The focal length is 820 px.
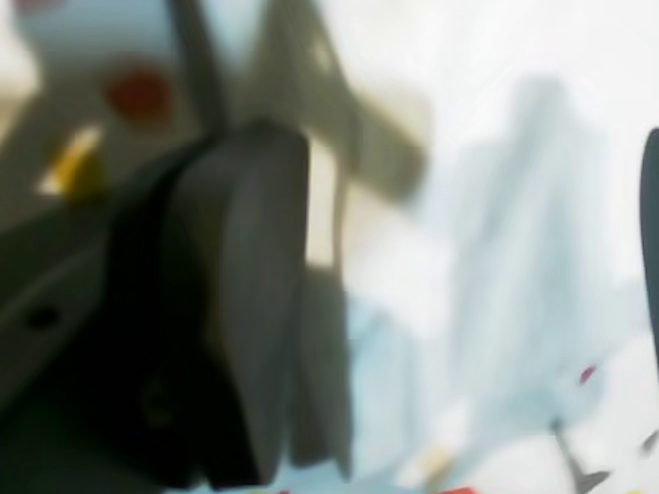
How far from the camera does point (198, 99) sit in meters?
0.127

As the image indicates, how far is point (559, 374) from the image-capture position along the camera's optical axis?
166 mm

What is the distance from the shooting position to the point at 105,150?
0.126 meters

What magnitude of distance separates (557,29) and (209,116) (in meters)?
0.062

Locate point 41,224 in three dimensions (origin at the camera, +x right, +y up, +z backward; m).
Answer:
(-0.041, 0.004, -0.127)

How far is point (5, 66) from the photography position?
4.68 inches

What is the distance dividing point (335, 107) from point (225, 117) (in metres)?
0.017

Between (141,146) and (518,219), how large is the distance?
2.67 inches

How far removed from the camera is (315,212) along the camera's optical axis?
0.456ft

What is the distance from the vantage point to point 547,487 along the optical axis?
17.4cm

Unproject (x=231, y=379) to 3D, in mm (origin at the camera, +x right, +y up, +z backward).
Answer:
(-9, -13, -85)

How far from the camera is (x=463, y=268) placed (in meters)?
0.151

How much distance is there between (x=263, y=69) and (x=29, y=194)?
0.124 feet

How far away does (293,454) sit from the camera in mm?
152

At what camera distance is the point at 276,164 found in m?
0.100

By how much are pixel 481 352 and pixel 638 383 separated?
0.042 m

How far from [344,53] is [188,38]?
24 mm

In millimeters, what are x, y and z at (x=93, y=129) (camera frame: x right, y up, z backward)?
(-33, 17, -125)
